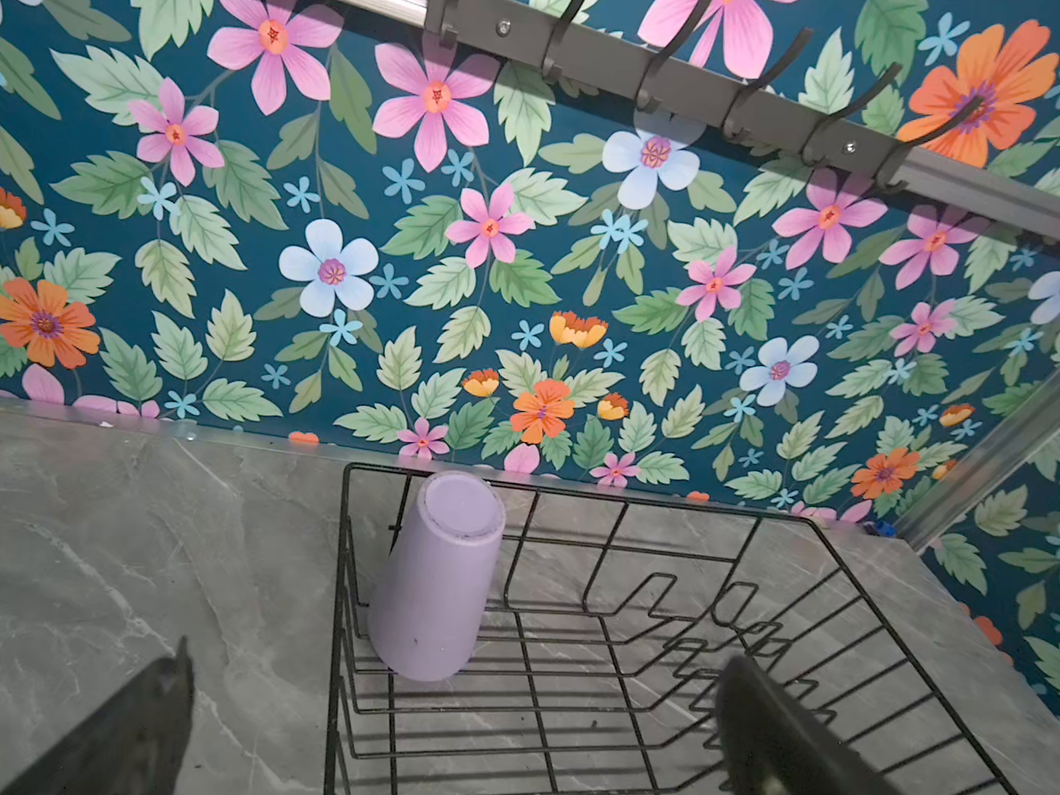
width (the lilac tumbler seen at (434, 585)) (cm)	6.9
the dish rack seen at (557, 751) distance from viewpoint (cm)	40.0
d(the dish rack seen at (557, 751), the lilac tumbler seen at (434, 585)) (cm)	17.3
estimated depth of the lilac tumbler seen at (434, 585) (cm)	34.5
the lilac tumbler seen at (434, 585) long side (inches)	5.7
